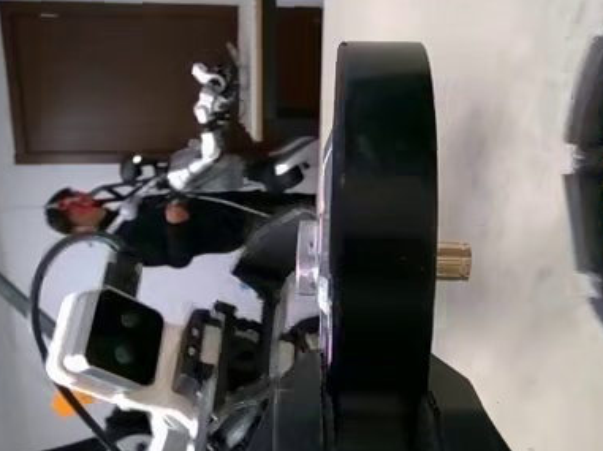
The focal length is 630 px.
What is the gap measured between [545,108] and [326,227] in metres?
0.200

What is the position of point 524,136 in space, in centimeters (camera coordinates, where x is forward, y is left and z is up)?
(27.0, -9.4, 3.7)

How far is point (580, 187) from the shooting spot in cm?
17.6

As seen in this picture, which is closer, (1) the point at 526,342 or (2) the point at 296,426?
(2) the point at 296,426

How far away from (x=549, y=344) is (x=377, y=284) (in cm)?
19.8

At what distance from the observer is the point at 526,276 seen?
10.52 inches

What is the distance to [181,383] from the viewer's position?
26.5 cm

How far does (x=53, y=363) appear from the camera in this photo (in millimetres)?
246

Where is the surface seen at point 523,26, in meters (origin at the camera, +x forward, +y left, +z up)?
(0.272, -0.093, 0.083)

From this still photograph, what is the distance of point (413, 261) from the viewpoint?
0.076 meters

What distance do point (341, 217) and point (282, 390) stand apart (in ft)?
0.080

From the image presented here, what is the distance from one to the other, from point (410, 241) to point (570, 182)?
12.4cm

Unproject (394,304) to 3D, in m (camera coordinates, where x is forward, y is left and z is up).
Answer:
(0.077, -0.011, -0.010)

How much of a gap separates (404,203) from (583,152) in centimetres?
11.9

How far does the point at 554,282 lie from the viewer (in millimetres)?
246

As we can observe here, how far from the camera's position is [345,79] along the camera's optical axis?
88mm

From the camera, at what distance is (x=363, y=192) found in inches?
3.05

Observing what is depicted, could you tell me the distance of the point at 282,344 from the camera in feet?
0.887

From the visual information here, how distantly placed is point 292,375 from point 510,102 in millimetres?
230
